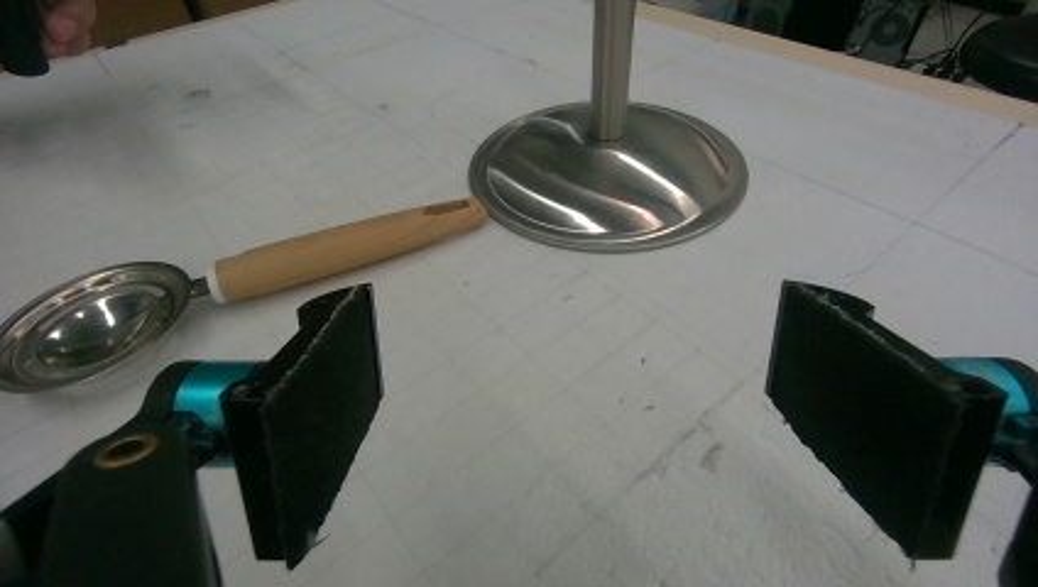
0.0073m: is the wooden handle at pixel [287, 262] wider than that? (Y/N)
Y
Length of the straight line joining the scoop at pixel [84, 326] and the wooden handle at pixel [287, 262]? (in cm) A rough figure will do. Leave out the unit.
8
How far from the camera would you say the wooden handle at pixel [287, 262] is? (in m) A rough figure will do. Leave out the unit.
0.22
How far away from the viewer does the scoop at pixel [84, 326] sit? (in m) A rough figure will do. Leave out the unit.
0.22
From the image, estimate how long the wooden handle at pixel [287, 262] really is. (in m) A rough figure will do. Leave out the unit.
0.12
